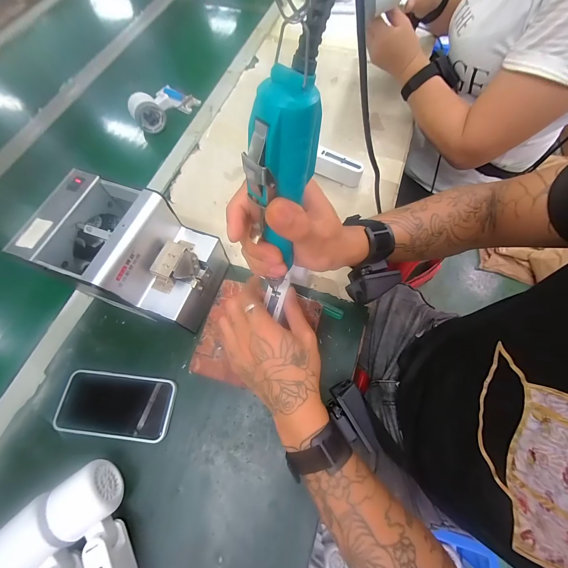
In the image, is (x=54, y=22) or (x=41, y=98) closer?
(x=54, y=22)

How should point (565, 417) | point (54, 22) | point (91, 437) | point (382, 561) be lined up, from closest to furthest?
point (565, 417)
point (382, 561)
point (91, 437)
point (54, 22)

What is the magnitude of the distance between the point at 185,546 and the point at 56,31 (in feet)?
4.84

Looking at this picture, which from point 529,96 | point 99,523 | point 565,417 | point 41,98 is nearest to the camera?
point 565,417

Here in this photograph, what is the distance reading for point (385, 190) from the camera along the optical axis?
0.47 metres

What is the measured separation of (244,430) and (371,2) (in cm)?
68.1

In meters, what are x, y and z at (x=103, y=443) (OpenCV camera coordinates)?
(-0.224, 0.197, 0.322)

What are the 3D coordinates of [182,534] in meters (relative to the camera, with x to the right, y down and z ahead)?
(-0.115, 0.284, 0.295)

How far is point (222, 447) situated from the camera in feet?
1.07

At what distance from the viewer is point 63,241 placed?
294mm

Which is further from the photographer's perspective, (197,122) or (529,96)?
(197,122)

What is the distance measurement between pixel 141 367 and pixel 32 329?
50.06 inches

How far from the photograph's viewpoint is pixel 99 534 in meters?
0.27

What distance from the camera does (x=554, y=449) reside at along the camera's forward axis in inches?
7.69

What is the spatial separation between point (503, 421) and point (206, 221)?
47.2cm

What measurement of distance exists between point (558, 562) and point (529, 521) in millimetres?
24

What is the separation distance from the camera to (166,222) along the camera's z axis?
35.5 cm

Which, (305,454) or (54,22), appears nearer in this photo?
(305,454)

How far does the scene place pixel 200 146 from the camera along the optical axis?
51.7 cm

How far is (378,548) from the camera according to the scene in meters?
0.22

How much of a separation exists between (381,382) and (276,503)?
0.882 feet

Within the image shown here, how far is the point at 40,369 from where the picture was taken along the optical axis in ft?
1.17

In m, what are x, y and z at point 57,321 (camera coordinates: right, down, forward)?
(-0.332, 0.055, 0.381)
